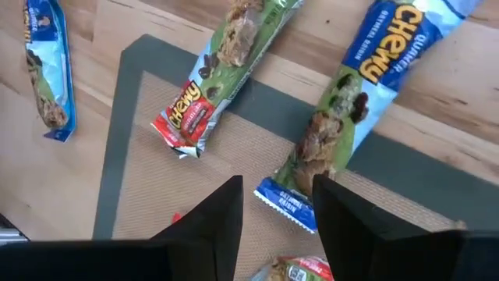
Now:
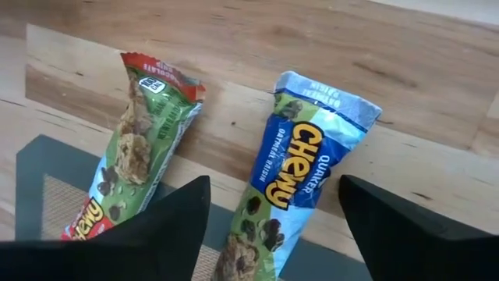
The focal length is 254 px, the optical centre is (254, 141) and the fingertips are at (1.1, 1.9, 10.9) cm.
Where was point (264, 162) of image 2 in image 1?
[361, 42]
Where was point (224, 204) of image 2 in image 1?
[306, 97]
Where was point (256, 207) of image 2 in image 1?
[347, 84]
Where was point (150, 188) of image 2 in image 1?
[245, 74]
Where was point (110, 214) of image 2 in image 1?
[207, 94]
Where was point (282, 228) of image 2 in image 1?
[369, 102]
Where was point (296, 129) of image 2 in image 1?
[399, 10]
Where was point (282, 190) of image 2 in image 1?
[377, 64]
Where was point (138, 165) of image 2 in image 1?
[242, 48]
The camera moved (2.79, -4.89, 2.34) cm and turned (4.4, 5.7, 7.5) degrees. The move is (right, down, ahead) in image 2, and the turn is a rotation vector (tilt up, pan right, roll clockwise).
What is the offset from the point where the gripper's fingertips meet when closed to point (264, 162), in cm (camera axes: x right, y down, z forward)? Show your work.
Same point in image 1: (361, 42)
Lens distortion: small
With the camera's turn undone = (361, 42) rotated by (-4.4, -5.7, -7.5) degrees = (318, 56)
Disparity in y = 56 − 162 = -106 px
Pixels from centre = 56 − 141 = -85 px
Depth = (focal length × move down − pixels from centre × move ahead) / disparity = (254 × (-4.89) − (-85) × 2.34) / (-106) = (-1242.06 − (-198.9)) / (-106) = -1043.16 / (-106) = 9.8 cm
Right of the camera = (x − centre x) × depth / focal length = (264 − 254) × 9.8 / 254 = 0.4 cm
Down from the camera = (y − centre y) × depth / focal length = (162 − 141) × 9.8 / 254 = 0.8 cm
Offset = (right, down, depth) − fingertips = (0.4, 0.8, 9.8) − (1.1, 1.9, 10.9) = (-0.7, -1.1, -1.1) cm
Is that point where the fingertips would close? maybe
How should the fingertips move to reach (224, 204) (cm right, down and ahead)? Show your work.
Same point in image 1: (306, 97)
Lens distortion: small
With the camera's turn undone = (306, 97) rotated by (-4.4, -5.7, -7.5) degrees = (275, 113)
Disparity in y = 113 − 204 = -91 px
Pixels from centre = 113 − 141 = -28 px
Depth = (focal length × move down − pixels from centre × move ahead) / disparity = (254 × (-4.89) − (-28) × 2.34) / (-91) = (-1242.06 − (-65.52)) / (-91) = -1176.54 / (-91) = 12.9 cm
Right of the camera = (x − centre x) × depth / focal length = (224 − 254) × 12.9 / 254 = -1.5 cm
Down from the camera = (y − centre y) × depth / focal length = (204 − 141) × 12.9 / 254 = 3.2 cm
Offset = (right, down, depth) − fingertips = (-1.5, 3.2, 12.9) − (1.1, 1.9, 10.9) = (-2.6, 1.3, 2.0) cm
Is that point where the fingertips would close? no
